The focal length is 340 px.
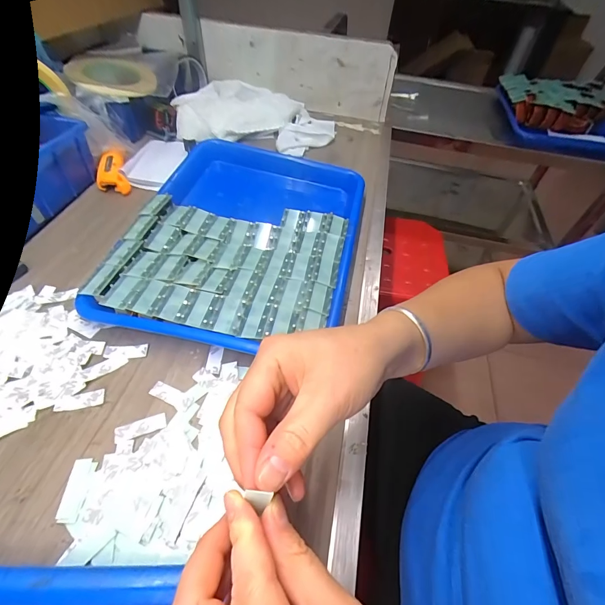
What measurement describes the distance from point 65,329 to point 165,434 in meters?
0.153

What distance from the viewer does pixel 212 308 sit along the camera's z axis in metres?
0.307

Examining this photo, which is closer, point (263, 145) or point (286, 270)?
point (286, 270)

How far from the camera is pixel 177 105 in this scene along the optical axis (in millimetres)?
575

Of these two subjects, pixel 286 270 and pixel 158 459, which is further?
pixel 286 270

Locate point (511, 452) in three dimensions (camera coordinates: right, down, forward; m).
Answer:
(0.171, 0.123, 0.275)

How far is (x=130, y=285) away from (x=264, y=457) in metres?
0.232

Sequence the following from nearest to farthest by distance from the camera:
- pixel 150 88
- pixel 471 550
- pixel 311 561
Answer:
1. pixel 311 561
2. pixel 471 550
3. pixel 150 88

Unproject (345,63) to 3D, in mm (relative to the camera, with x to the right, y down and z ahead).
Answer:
(77, -429, 605)

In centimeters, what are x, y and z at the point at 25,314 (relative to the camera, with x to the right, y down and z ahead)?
(-27.2, 1.2, 32.7)

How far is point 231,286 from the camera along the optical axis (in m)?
0.327

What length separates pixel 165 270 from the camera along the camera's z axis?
33.4 centimetres

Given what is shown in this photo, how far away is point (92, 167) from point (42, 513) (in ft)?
1.375

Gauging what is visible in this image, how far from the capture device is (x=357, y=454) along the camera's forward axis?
0.882ft

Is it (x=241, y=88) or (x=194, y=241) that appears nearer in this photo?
(x=194, y=241)

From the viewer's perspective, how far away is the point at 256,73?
64.9 cm

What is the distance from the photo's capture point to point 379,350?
0.198 m

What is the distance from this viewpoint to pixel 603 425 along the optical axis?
0.173 metres

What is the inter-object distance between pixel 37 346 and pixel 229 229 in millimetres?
213

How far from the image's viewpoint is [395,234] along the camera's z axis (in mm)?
838

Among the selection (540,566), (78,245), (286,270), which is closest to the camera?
(540,566)

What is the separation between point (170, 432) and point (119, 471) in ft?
0.136

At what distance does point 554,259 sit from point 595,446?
0.152 meters
